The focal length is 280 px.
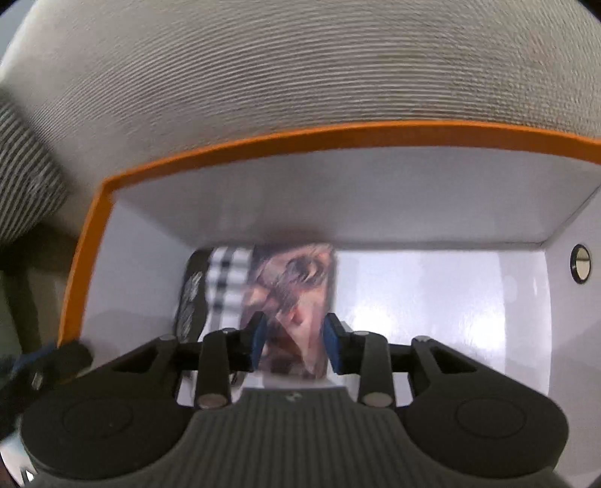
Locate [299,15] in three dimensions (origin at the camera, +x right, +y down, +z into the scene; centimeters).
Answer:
(0.0, -10.4, 8.8)

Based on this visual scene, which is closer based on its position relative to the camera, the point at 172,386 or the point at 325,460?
the point at 325,460

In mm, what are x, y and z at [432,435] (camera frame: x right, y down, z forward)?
(26, 35, 42)

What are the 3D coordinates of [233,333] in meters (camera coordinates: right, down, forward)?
(-0.024, 0.029, 0.098)

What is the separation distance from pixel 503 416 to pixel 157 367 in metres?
0.087

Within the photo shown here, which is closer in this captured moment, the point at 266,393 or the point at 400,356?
the point at 266,393

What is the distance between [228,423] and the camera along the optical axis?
0.157ft

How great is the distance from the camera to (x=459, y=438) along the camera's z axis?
3.9cm

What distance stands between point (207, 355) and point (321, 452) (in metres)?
0.048

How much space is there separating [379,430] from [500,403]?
0.031 meters

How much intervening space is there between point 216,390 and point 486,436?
0.201 feet

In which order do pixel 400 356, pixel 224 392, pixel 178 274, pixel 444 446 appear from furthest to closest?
1. pixel 178 274
2. pixel 400 356
3. pixel 224 392
4. pixel 444 446

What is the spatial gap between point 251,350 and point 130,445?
59mm

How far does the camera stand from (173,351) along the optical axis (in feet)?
0.255

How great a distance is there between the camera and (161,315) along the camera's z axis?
8.07 inches

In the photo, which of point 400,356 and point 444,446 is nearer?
point 444,446

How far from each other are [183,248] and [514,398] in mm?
242

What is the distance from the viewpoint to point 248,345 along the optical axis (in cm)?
9.5

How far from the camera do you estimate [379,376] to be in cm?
6.6

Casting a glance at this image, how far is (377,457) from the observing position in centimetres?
3.8

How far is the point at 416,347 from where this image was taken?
0.267 feet

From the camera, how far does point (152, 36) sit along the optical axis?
97 mm

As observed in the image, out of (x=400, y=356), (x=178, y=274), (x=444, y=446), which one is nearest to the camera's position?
(x=444, y=446)
